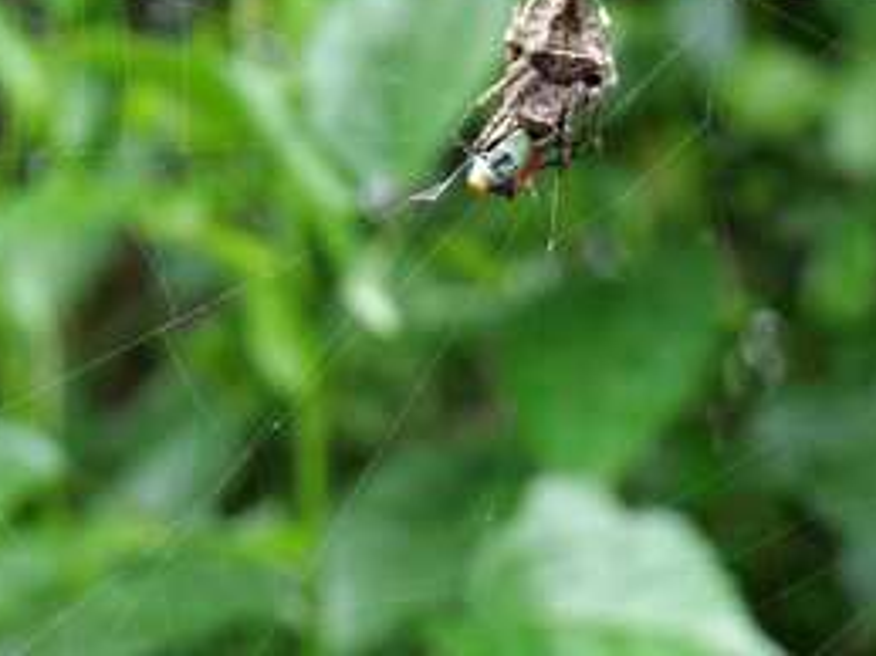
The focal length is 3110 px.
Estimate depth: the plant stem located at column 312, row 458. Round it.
The plant stem located at column 312, row 458 sits about 51 centimetres away.
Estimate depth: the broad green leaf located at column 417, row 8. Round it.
The broad green leaf located at column 417, row 8 sits about 48 centimetres away.
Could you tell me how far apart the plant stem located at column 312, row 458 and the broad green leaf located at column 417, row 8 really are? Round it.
About 8 centimetres.
